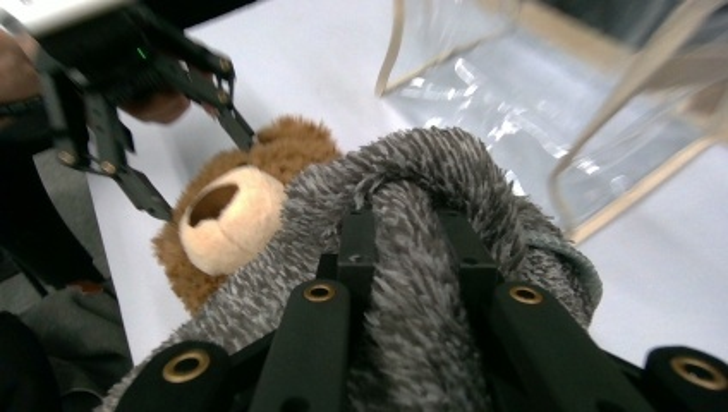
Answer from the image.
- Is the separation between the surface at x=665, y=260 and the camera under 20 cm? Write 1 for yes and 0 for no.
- 0
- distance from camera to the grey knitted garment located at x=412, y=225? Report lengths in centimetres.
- 8.5 cm
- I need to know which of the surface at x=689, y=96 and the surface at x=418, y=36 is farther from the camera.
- The surface at x=418, y=36
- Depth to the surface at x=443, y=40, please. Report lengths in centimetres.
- 45.4 cm
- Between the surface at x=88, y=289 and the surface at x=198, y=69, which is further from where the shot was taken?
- The surface at x=88, y=289
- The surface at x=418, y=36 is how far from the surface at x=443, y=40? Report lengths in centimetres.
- 3.3 cm
